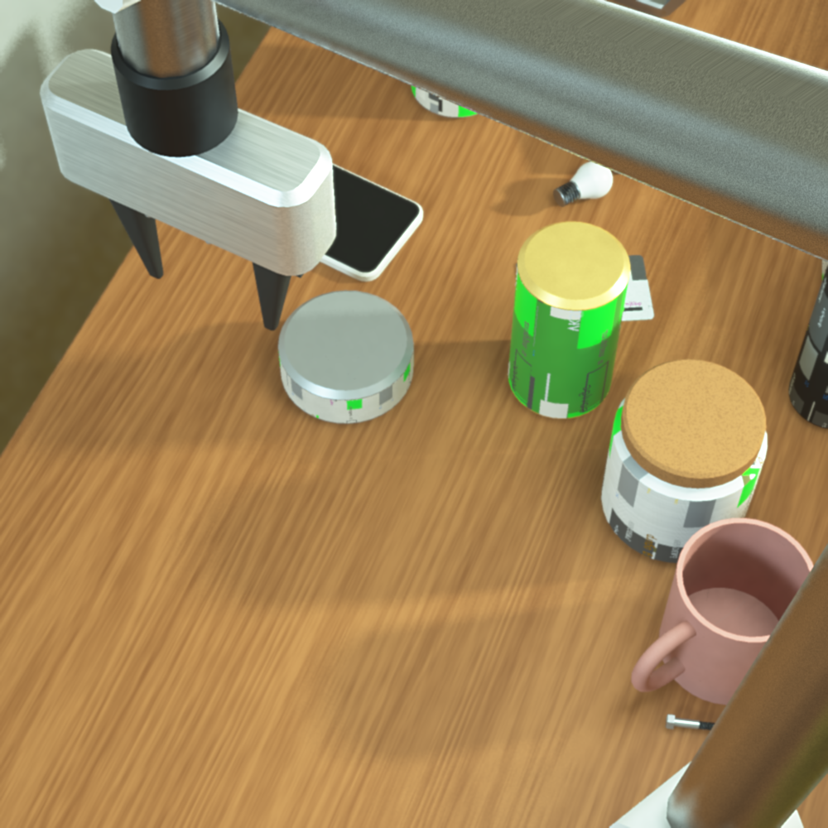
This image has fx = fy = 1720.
### What's the depth to the jar near (682, 455)?
Around 0.957 m.

### How far away from the viewer does the can near (346, 356) sit?
1.073 m from the camera.

### Depth to the bulb near (584, 185), please.
Depth: 1.172 m.

### Work out how far the mug near (729, 595) is from the camera's viewpoint.
It's about 1.016 m away.

### What's the z-distance of the spot at pixel (613, 244) from the camera?
1.011 m.

### Work out how far the spot at pixel (719, 647) is from the camera's viewpoint.
Approximately 0.928 m.

### Let me know the depth of the spot at pixel (619, 323).
1.033 m from the camera.

### Estimate the distance that separates the can near (346, 356) and the spot at pixel (613, 244).
My estimate is 0.183 m.

